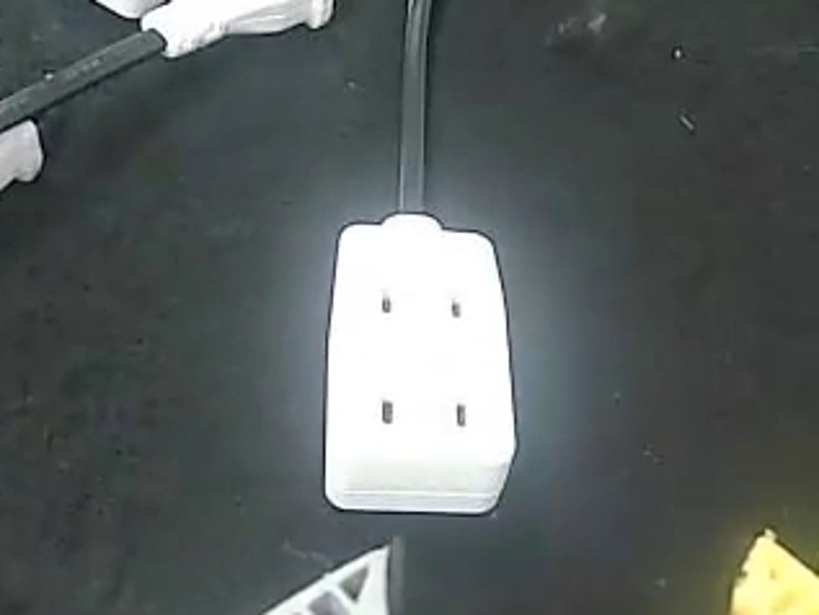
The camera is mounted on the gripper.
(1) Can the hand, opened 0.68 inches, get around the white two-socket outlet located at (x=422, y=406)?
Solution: No.
